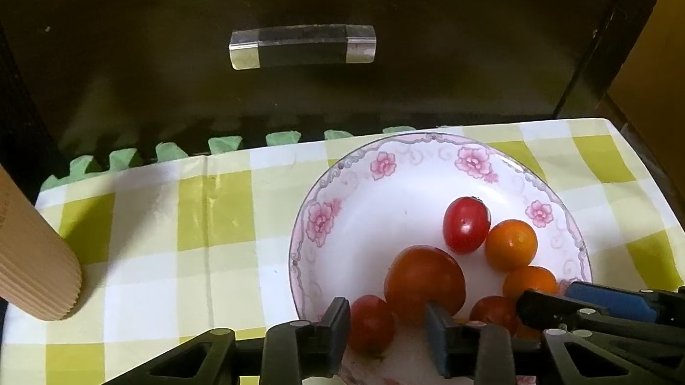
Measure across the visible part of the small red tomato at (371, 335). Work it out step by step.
Real size ≈ 3.2 cm
Endpoints: (370, 357), (375, 296)
Size in pixels = √((375 − 370)² + (357 − 296)²) = 61 px
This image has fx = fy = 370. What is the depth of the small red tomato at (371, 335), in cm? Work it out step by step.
Distance = focal length × real size ÷ size in pixels = 370 × 3.2 ÷ 61 = 19.4 cm
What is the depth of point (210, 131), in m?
0.255
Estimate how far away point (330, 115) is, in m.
0.272
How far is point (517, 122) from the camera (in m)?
0.310
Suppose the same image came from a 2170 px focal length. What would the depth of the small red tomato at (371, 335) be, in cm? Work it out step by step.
Distance = focal length × real size ÷ size in pixels = 2170 × 3.2 ÷ 61 = 113.8 cm
